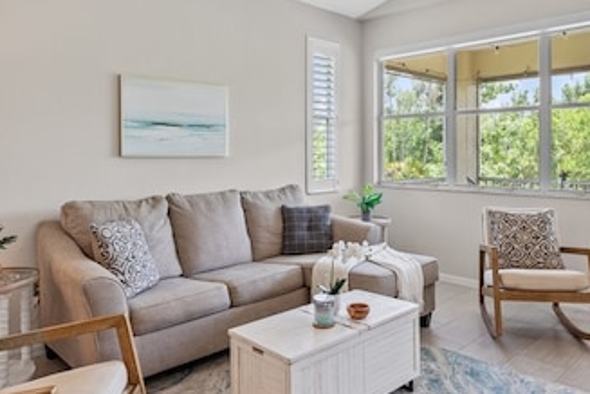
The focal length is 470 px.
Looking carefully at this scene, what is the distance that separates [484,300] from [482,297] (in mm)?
288

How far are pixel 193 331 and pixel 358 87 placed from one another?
11.0 feet

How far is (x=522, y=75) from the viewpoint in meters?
4.05

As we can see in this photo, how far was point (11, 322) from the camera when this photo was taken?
3207mm

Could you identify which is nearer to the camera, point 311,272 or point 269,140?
point 311,272

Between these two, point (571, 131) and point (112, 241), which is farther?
point (571, 131)

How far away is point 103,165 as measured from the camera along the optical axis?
355cm

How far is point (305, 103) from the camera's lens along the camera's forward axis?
476 cm

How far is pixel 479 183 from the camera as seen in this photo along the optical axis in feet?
14.6

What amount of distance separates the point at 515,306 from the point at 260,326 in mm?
2424

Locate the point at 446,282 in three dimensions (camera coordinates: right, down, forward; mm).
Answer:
(1507, 815, 4609)

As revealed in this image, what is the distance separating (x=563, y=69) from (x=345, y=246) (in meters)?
2.60

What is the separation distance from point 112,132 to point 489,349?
9.85 ft

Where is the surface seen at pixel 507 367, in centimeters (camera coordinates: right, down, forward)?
(127, 99, 280)

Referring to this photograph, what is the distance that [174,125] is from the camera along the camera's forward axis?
385 centimetres

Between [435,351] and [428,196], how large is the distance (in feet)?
6.67

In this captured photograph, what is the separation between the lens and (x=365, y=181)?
539 cm

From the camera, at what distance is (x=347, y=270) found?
124 inches

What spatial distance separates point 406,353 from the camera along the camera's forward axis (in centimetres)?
250

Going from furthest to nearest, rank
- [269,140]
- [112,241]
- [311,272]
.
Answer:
[269,140]
[311,272]
[112,241]

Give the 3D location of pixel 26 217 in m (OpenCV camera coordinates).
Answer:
(-1.68, 0.11, 3.23)

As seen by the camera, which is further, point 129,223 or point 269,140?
point 269,140

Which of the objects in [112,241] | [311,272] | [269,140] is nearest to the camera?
[112,241]
